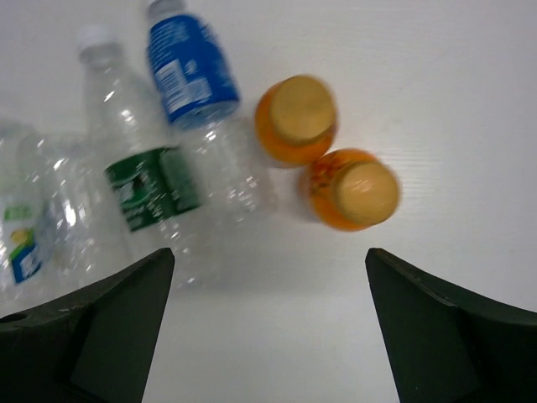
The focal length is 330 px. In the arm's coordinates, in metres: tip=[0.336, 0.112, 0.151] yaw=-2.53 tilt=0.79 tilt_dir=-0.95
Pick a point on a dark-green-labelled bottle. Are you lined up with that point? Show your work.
Dark-green-labelled bottle: pixel (155, 185)
Spot straight below the gripper: (272, 218)
Offset right in the image ≈ -0.087 m
Offset up in the image ≈ 0.032 m
Image right, in the arm's axes = (cos(yaw), sin(yaw)) = (cos(-2.53), sin(-2.53)) = (-0.819, -0.574)
Image up, in the arm's axes = (-sin(yaw), cos(yaw)) = (0.574, -0.819)
Move = offset right * image right + offset up * image up = -0.087 * (-0.819, -0.574) + 0.032 * (0.574, -0.819) = (0.090, 0.024) m
Target = tip + move = (0.336, 0.112) + (0.090, 0.024) = (0.426, 0.136) m
Length of the move = sqrt(0.090^2 + 0.024^2) = 0.093 m
Lined up (within 0.02 m)? 0.093 >= 0.02, so no
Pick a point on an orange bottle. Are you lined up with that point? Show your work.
Orange bottle: pixel (352, 189)
Spot straight below the gripper: (272, 218)
Offset right in the image ≈ 0.048 m
Offset up in the image ≈ 0.029 m
Image right, in the arm's axes = (cos(yaw), sin(yaw)) = (cos(-2.53), sin(-2.53)) = (-0.819, -0.574)
Image up, in the arm's axes = (-sin(yaw), cos(yaw)) = (0.574, -0.819)
Move = offset right * image right + offset up * image up = 0.048 * (-0.819, -0.574) + 0.029 * (0.574, -0.819) = (-0.023, -0.051) m
Target = tip + move = (0.336, 0.112) + (-0.023, -0.051) = (0.313, 0.061) m
Length of the move = sqrt((-0.023)^2 + (-0.051)^2) = 0.056 m
Lined up (within 0.02 m)? 0.056 >= 0.02, so no
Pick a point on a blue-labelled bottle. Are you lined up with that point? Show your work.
Blue-labelled bottle: pixel (189, 70)
Spot straight below the gripper: (272, 218)
Offset right in the image ≈ -0.060 m
Offset up in the image ≈ 0.117 m
Image right, in the arm's axes = (cos(yaw), sin(yaw)) = (cos(-2.53), sin(-2.53)) = (-0.819, -0.574)
Image up, in the arm's axes = (-sin(yaw), cos(yaw)) = (0.574, -0.819)
Move = offset right * image right + offset up * image up = -0.060 * (-0.819, -0.574) + 0.117 * (0.574, -0.819) = (0.116, -0.061) m
Target = tip + move = (0.336, 0.112) + (0.116, -0.061) = (0.452, 0.051) m
Length of the move = sqrt(0.116^2 + (-0.061)^2) = 0.131 m
Lined up (within 0.02 m)? 0.131 >= 0.02, so no
